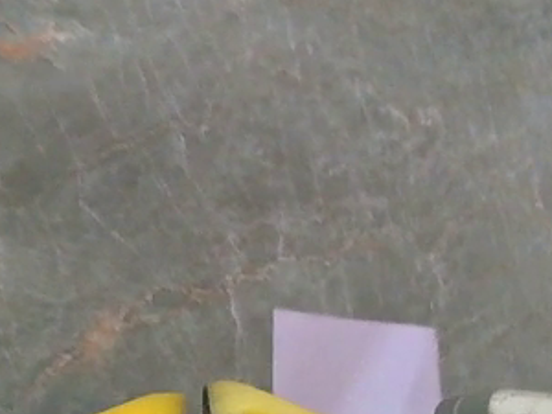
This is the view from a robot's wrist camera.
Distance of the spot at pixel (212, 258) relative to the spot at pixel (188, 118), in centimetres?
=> 5.5 cm.
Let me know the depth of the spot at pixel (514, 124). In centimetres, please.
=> 49.6 cm.
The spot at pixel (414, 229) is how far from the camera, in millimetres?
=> 382 mm.
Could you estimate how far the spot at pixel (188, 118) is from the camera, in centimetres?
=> 28.1 cm.
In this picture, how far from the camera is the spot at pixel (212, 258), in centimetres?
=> 27.6 cm.
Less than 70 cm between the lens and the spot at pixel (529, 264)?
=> Yes.
